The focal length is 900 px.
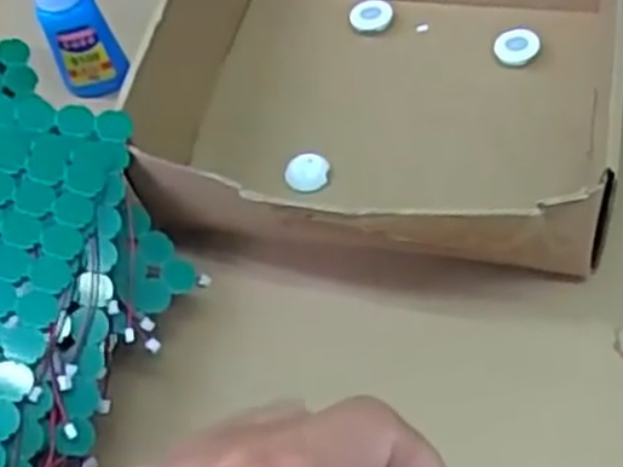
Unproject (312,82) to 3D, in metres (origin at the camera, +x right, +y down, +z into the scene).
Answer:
(0.001, -0.078, 0.470)

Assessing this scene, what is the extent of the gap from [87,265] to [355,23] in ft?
0.693

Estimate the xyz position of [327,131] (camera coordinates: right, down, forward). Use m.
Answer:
(0.008, -0.051, 0.451)

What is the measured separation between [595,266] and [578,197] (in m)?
0.064

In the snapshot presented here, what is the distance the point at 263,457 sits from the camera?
0.242m

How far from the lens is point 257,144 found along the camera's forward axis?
0.449 meters

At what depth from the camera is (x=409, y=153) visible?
433mm

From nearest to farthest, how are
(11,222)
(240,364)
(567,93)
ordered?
(11,222) → (240,364) → (567,93)

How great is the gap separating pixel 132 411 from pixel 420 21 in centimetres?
25.4

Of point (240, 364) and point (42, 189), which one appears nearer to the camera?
point (42, 189)

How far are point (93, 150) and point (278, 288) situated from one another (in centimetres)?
10.2

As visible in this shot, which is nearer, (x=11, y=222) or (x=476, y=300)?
(x=11, y=222)

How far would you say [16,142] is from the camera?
36.2 cm

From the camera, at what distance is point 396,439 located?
0.861 ft

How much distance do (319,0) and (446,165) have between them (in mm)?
138

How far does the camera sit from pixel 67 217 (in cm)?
35.4

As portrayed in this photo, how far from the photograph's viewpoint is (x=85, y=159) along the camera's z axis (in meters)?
0.366

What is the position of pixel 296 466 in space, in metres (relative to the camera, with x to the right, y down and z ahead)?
(-0.004, 0.063, 0.241)

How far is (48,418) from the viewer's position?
33.0 cm

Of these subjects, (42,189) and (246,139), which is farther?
(246,139)

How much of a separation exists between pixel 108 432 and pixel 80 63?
0.202 meters

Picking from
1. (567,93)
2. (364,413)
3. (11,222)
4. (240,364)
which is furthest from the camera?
(567,93)

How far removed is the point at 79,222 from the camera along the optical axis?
355 mm
